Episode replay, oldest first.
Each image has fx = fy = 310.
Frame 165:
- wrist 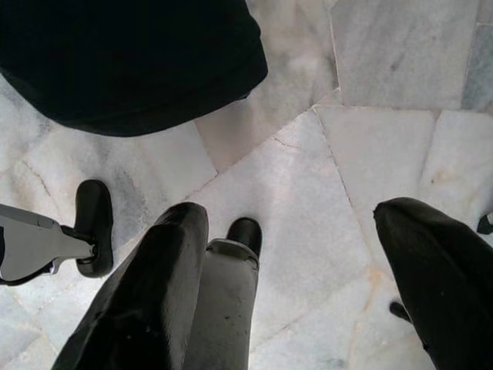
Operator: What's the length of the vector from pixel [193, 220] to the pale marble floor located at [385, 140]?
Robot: 62.1 cm
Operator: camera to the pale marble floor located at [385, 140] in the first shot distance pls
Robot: 62.7 cm
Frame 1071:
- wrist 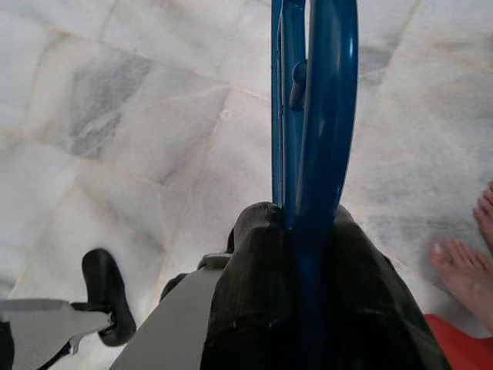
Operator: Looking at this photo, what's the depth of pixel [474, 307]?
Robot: 53.1 cm
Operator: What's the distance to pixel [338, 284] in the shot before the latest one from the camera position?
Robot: 63.8 cm
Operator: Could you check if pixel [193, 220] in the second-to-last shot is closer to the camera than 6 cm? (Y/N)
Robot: N
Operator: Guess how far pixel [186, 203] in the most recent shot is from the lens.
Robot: 65.2 cm
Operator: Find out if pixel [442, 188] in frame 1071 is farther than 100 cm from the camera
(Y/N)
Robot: N
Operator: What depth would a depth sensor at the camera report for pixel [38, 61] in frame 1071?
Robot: 69.1 cm
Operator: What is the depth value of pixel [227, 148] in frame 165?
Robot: 63.2 cm
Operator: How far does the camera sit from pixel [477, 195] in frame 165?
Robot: 63.2 cm
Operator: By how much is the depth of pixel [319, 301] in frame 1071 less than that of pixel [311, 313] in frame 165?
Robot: 57.8 cm
